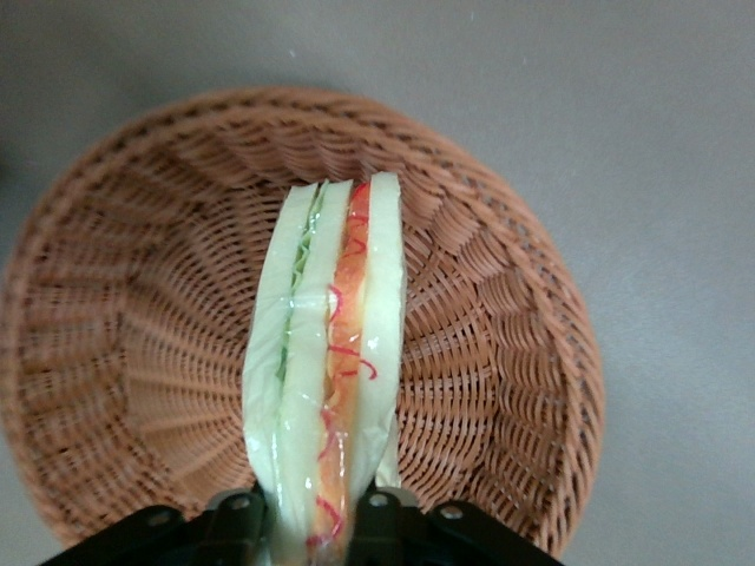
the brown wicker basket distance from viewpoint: 25 centimetres
